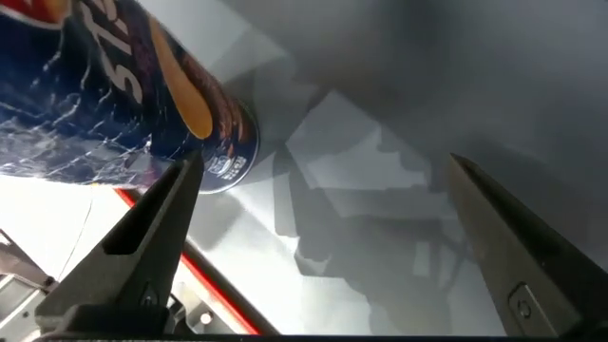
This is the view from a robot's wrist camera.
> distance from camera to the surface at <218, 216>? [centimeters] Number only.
21
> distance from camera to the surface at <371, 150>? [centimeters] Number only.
21
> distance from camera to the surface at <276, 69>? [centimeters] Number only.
23
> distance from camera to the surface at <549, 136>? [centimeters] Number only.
20
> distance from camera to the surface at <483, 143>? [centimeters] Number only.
21
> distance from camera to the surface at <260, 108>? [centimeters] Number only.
23
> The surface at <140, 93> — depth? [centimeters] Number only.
10
